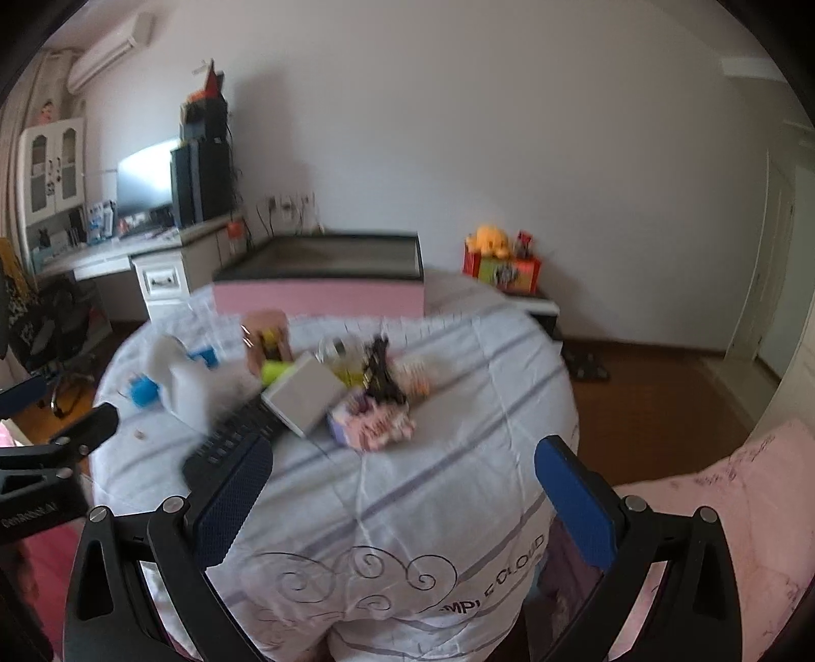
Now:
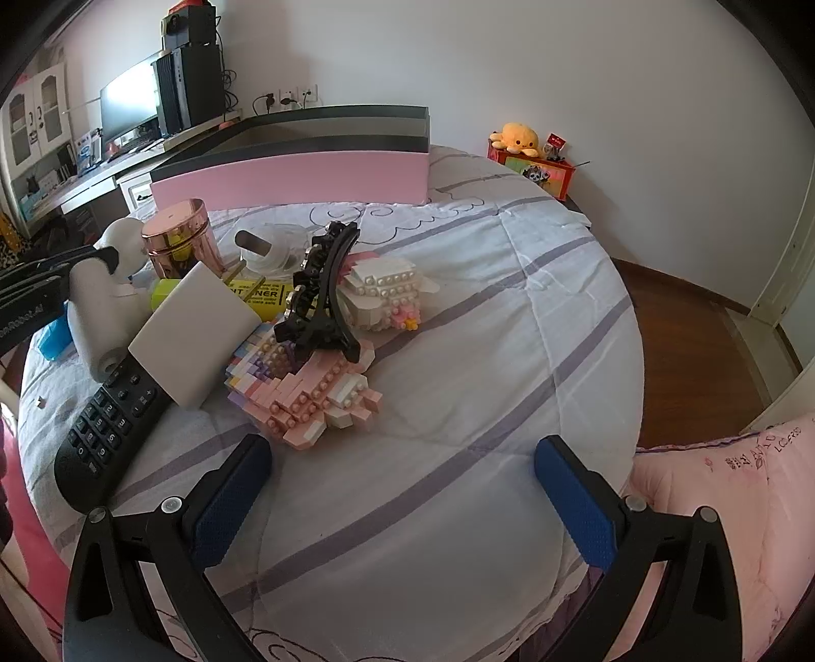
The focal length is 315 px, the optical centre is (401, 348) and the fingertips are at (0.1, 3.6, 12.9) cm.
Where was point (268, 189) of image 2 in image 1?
[309, 303]
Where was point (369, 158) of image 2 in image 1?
[384, 287]
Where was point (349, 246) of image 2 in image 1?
[386, 349]
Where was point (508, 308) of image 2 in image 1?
[479, 380]
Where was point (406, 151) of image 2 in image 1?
[409, 283]
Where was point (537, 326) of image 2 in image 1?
[495, 389]
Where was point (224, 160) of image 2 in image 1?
[275, 279]
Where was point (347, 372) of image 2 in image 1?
[398, 411]
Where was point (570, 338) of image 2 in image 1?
[516, 393]
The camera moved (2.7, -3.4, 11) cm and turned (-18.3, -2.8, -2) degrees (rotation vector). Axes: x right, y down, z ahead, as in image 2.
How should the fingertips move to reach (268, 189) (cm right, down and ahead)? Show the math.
Match in image 1: (309, 303)
Lens distortion: too large to triangulate
Estimated depth ≈ 22.9 cm
Right of the camera ≈ -11.4 cm
Down from the camera ≈ -13.7 cm
Offset = (right, down, depth) - fingertips = (-11.4, -13.7, 22.9) - (0.1, 3.6, 12.9) = (-11.5, -17.3, 10.0) cm
Would closing now pinch that exact spot? no
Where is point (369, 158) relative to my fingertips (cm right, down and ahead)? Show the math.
Match in image 1: (384, 287)
Lens distortion: too large to triangulate
Estimated depth ≈ 20.9 cm
Right of the camera ≈ -2.4 cm
Down from the camera ≈ -14.6 cm
Offset = (right, down, depth) - fingertips = (-2.4, -14.6, 20.9) - (0.1, 3.6, 12.9) = (-2.5, -18.2, 8.0) cm
Would closing now pinch that exact spot? no
